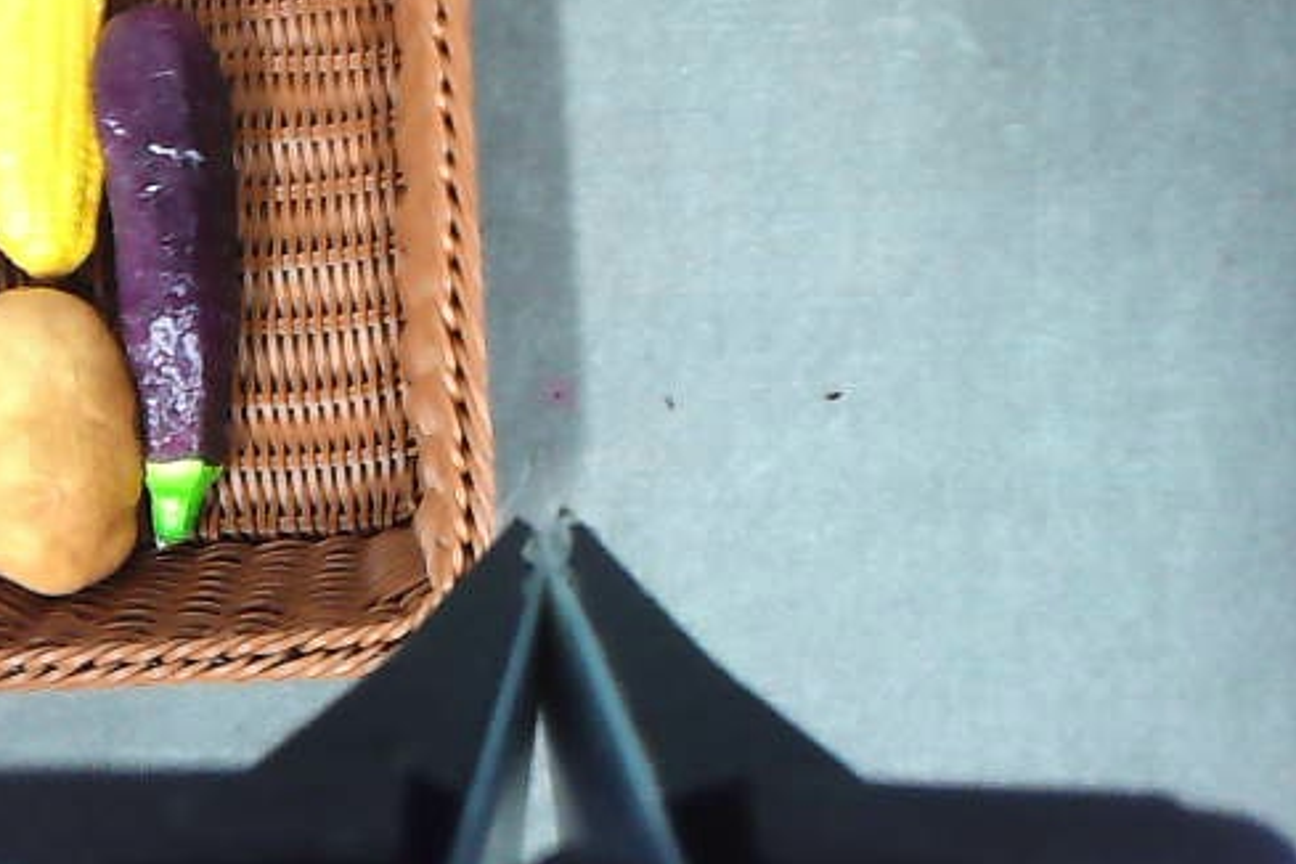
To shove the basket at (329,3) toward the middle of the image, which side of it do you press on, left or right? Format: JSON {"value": "left"}
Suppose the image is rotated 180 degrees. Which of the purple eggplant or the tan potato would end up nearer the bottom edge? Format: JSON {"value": "the purple eggplant"}
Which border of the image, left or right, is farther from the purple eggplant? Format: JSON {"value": "right"}
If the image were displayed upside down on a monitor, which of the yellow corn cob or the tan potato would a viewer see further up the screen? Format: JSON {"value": "the tan potato"}
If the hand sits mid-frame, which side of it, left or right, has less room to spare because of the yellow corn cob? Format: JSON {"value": "left"}
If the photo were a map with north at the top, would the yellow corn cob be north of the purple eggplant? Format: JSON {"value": "yes"}
